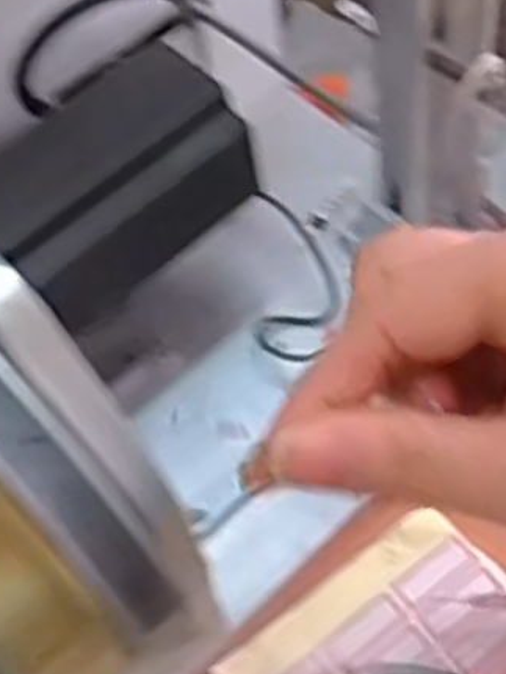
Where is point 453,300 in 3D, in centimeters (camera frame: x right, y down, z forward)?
(4.2, -0.8, 22.1)

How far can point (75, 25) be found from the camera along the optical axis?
37.0 cm

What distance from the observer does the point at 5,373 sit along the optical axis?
0.730 ft

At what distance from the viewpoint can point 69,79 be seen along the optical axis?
383 mm

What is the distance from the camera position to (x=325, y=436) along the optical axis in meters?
0.220

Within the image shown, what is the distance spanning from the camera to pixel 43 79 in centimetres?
37.8

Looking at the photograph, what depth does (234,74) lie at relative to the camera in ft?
1.458

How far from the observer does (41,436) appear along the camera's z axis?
8.74 inches

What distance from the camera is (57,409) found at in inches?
9.12

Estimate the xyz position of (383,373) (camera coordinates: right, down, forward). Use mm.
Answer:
(28, 8, 226)

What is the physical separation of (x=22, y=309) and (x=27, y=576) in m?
0.060

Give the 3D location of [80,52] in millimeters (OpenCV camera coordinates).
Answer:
(-60, -100, 378)

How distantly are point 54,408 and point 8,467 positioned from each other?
18mm

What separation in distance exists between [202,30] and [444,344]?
9.96 inches

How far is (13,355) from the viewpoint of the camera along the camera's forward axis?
227 mm
